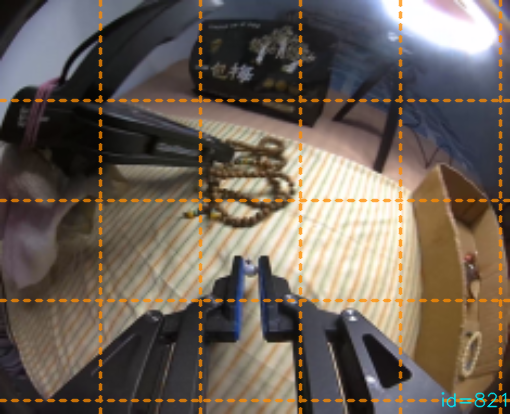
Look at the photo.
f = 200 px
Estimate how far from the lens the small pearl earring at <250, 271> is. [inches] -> ~4.6 inches
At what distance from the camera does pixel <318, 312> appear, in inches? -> ~2.6 inches
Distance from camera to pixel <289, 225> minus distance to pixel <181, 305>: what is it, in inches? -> ~1.6 inches
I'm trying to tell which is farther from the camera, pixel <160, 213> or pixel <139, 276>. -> pixel <160, 213>
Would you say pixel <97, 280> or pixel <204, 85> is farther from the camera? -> pixel <204, 85>
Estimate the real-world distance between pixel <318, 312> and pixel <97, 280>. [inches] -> ~7.0 inches
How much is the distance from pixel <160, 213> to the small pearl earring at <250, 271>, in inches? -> ~4.1 inches
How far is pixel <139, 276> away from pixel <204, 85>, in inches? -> ~12.1 inches
